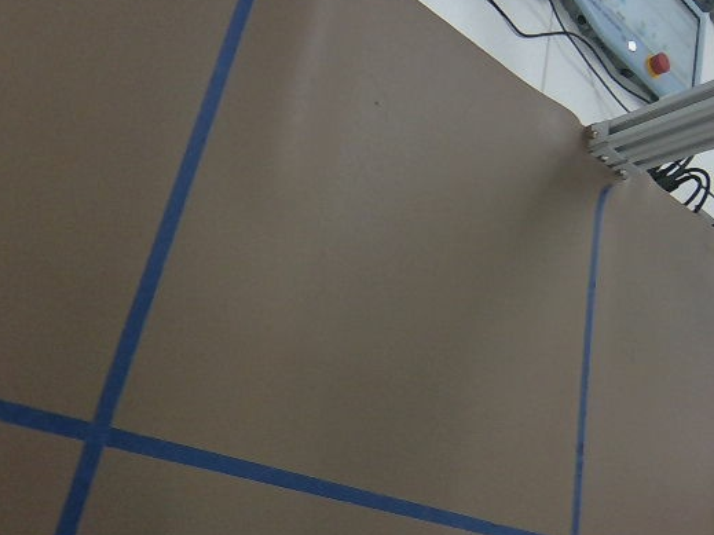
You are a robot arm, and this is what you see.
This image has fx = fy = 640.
What is the distance between the point at (76, 347) and the point at (274, 220), measured point to point? Answer in centimeters. A rough figure will do. Number only.
15
depth from camera for the point at (542, 0)
Answer in centimeters. A rough figure will do. Number only.
84
The point at (21, 197) and the point at (541, 220): which of them is farther from the lens?
point at (541, 220)
The point at (21, 197) is how far from the point at (542, 0)? Answer in centimeters. A rough figure will do. Number only.
73
